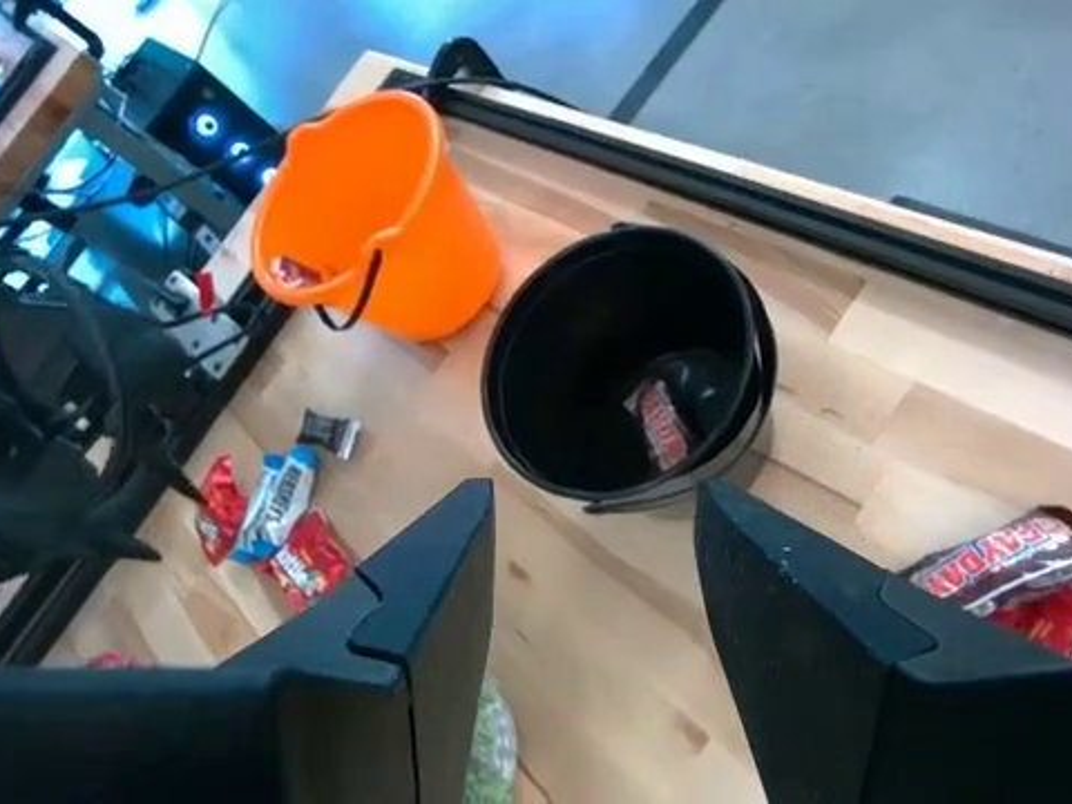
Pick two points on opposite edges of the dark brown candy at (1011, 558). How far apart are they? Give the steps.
Actual size: about 3.1 cm
Edge pixels: (1002, 528), (1025, 598)
Apparent size = sqrt((1025 - 1002)^2 + (598 - 528)^2) = 74 px
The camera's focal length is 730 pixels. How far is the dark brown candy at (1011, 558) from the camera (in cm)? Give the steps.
Distance = focal length * actual size / apparent size = 730 * 3.1 / 74 = 30.6 cm
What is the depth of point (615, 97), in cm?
181.9
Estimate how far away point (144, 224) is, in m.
2.616
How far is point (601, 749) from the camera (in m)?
0.400
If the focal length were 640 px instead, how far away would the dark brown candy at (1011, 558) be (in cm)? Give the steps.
Distance = focal length * actual size / apparent size = 640 * 3.1 / 74 = 26.8 cm
